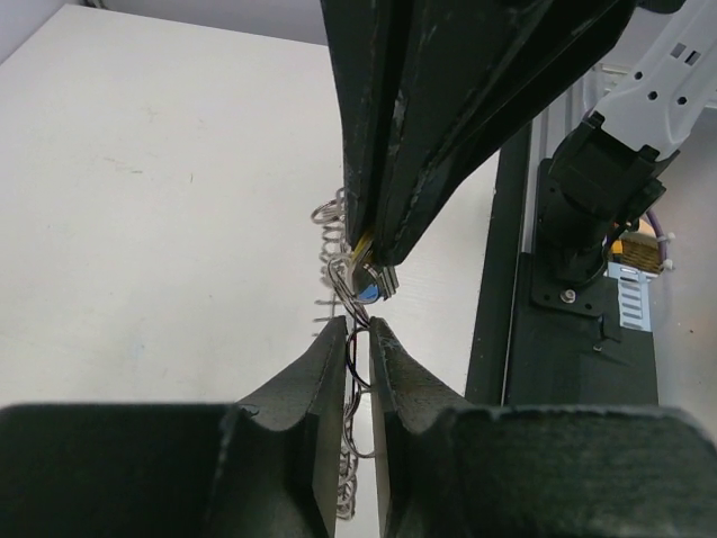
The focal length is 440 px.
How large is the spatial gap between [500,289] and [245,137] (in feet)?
1.174

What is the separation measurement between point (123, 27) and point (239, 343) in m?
0.572

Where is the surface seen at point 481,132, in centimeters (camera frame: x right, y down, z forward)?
(3.0, -3.3, 10.7)

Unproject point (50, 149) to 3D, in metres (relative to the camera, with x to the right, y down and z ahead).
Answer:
(-0.383, -0.149, 0.547)

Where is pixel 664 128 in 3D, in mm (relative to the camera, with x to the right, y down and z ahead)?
(222, -102, 317)

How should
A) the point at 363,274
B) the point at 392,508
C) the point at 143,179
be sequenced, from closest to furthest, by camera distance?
the point at 392,508 < the point at 363,274 < the point at 143,179

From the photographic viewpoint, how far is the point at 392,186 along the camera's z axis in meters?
0.098

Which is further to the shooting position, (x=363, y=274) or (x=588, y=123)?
(x=588, y=123)

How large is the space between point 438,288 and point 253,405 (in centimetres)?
38.6

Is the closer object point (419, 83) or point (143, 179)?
point (419, 83)

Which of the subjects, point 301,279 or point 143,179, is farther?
point 143,179

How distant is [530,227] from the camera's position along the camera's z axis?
1.589 ft

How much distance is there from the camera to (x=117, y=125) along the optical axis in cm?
57.0

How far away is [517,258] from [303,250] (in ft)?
0.748

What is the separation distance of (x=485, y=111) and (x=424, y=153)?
17 millimetres

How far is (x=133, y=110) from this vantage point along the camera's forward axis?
1.916 feet

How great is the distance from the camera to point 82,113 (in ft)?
1.905

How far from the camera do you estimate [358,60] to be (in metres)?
0.082

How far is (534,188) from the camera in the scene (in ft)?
1.687

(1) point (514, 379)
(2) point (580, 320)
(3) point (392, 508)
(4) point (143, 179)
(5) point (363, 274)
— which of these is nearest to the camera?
(3) point (392, 508)

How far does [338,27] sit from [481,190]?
461mm

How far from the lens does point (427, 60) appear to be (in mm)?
73

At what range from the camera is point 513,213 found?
1.641 ft
